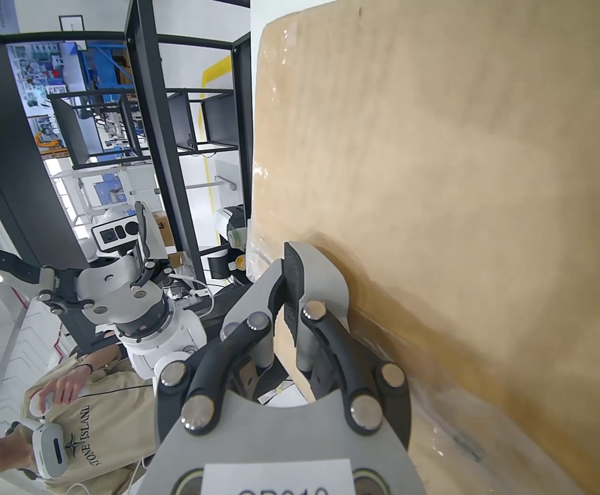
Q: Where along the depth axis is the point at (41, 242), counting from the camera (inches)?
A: 18.5 inches
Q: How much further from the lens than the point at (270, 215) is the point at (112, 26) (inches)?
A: 78.5 inches
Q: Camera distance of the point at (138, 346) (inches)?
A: 10.7 inches
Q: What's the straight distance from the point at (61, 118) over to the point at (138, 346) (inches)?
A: 55.4 inches
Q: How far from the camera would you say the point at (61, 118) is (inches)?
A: 39.8 inches
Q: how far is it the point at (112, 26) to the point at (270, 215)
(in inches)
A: 141.6 inches
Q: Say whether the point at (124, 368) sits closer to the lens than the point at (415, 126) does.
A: no
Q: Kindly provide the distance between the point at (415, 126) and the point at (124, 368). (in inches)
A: 38.7 inches
